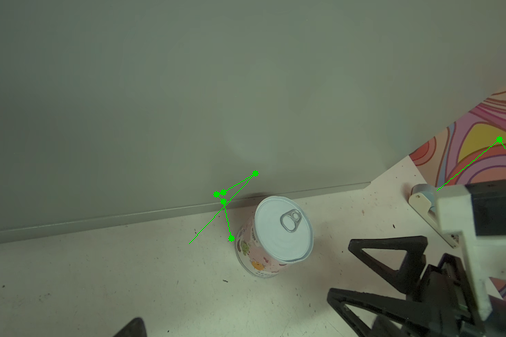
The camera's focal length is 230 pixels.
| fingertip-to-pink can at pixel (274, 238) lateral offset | right by 2.0cm |
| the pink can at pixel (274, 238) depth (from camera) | 24.5cm |
